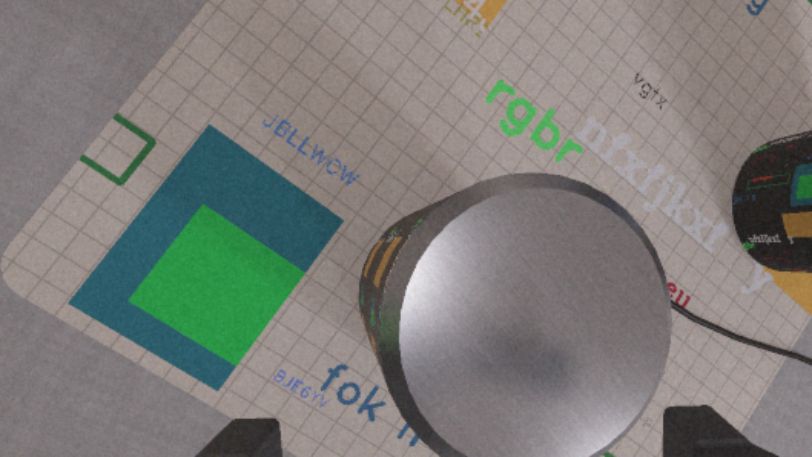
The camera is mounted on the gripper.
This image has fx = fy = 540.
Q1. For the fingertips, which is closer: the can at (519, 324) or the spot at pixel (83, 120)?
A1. The can at (519, 324).

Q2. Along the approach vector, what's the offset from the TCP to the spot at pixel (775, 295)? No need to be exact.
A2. Approx. 0.17 m.

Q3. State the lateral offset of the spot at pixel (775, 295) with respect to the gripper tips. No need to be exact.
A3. 0.16 m to the right.

